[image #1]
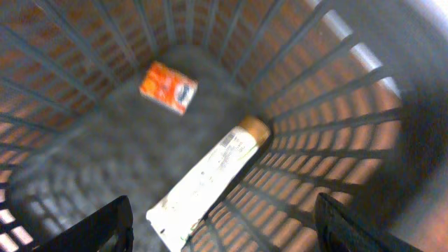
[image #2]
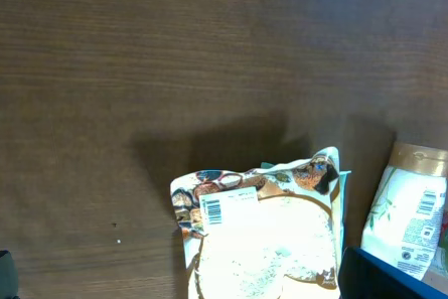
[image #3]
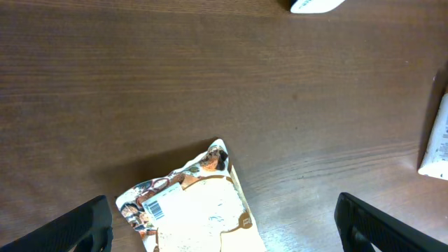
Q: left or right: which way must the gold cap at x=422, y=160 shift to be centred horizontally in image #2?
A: left
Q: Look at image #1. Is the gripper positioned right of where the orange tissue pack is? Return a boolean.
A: true
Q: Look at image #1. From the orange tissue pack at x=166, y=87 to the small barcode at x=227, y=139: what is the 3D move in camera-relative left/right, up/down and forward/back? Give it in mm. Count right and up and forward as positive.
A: 92, -79, -14
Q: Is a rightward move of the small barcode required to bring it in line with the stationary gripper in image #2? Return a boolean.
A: false
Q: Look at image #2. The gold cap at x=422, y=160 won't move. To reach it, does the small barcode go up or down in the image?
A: up
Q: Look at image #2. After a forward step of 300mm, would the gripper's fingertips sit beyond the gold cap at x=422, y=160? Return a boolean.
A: true
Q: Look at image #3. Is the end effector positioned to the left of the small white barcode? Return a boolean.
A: false
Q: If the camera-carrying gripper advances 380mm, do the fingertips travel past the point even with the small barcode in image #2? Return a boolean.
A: true
